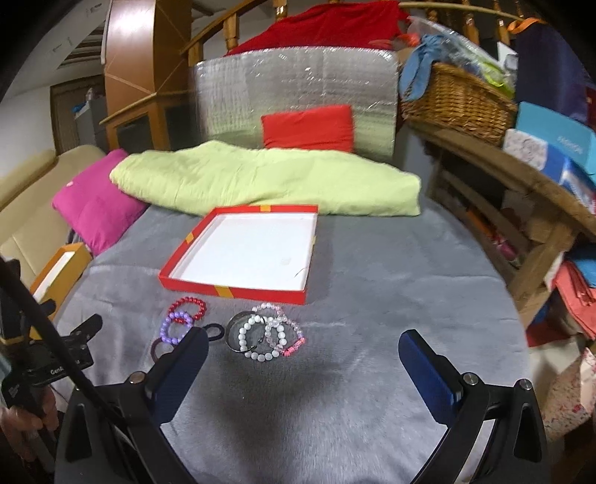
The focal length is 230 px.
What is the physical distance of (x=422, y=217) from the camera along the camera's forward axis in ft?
1.78

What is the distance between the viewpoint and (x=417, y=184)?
492mm

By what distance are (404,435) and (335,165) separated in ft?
1.98

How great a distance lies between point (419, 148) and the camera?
0.93m

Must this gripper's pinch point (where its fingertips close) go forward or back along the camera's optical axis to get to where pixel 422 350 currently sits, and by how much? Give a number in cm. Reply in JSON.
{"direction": "back", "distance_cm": 4.3}

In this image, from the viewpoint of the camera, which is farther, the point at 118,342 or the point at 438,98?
the point at 438,98

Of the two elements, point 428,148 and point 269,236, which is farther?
point 428,148

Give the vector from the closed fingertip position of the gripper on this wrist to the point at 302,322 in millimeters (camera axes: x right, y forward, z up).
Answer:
(0, 185, -48)

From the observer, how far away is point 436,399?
6.7 cm

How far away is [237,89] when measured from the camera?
0.83 metres

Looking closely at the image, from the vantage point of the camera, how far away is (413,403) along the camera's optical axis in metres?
0.22

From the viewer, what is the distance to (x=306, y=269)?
39.4cm

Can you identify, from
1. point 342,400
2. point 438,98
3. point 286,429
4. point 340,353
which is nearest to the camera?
point 286,429

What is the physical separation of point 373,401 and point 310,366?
0.09m

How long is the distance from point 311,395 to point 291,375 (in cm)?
3.6

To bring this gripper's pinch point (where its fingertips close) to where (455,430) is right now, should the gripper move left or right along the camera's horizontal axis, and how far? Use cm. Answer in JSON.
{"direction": "right", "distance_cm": 4.5}

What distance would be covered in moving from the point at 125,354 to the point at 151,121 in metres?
1.03

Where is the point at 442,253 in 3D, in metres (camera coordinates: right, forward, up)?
(0.303, 0.429, 0.020)

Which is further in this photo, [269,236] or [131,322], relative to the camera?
[269,236]

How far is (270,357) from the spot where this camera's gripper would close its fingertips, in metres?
0.17

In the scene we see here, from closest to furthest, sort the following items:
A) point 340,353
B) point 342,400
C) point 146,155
1. point 342,400
2. point 340,353
3. point 146,155

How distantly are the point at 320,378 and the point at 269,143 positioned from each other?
0.99 meters

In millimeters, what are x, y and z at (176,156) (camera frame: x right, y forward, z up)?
(-423, 627, 356)

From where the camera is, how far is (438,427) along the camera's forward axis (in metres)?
0.19

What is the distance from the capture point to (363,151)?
96.8cm

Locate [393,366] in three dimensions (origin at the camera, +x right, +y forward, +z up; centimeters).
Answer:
(11.8, 25.4, -13.3)

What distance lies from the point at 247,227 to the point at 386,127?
2.691ft
